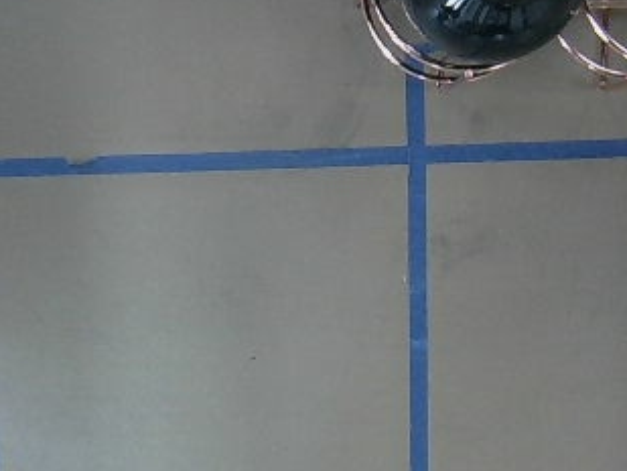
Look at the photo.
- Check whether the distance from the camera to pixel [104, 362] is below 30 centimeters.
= No
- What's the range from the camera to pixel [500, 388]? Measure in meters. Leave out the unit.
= 0.522
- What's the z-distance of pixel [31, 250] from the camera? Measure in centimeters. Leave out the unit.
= 52.2
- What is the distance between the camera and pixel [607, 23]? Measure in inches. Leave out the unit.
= 19.9
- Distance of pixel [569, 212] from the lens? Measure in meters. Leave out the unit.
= 0.514
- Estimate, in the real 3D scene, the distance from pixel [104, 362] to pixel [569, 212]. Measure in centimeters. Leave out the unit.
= 26.9
